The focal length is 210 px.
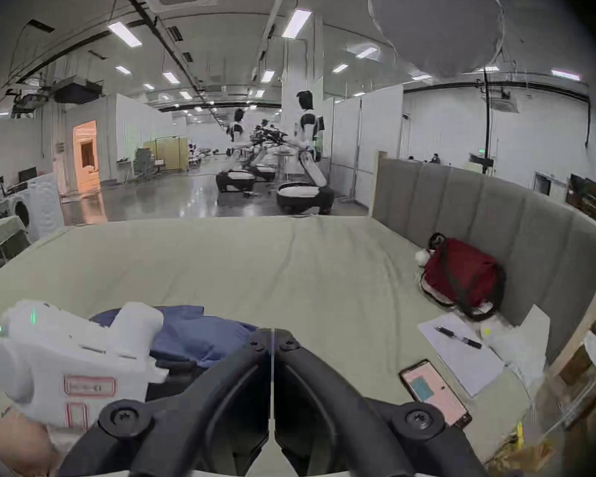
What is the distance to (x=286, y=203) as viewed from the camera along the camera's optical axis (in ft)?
8.340

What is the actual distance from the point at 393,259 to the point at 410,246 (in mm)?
185

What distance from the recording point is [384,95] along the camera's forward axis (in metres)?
2.303

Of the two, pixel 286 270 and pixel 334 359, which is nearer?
pixel 334 359

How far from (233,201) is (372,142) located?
2.307 meters

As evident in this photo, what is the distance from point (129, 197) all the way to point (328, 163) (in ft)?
14.283

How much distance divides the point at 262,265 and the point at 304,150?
2.138 metres

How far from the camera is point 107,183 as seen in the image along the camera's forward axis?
4.786 m

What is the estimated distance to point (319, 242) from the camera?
0.807 meters

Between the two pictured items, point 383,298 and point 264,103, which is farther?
point 264,103

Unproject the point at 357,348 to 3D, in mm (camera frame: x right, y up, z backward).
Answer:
(117, -208, -361)

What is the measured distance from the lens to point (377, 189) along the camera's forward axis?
3.671ft

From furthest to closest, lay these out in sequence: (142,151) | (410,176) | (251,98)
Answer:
1. (251,98)
2. (142,151)
3. (410,176)

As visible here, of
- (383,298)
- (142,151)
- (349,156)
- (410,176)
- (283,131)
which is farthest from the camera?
(142,151)

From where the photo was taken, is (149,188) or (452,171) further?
(149,188)

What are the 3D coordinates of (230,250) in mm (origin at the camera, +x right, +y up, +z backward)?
(-228, -41, -693)

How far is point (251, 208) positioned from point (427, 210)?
243.3 centimetres

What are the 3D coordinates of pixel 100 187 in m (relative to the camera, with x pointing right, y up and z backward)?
(-6.128, 1.676, -4.559)

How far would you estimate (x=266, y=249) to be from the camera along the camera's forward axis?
0.719 meters

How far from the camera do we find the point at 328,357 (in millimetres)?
342

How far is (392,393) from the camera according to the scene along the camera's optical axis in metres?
0.269

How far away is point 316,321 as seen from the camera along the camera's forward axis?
424mm

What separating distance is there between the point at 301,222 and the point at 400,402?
0.866 meters
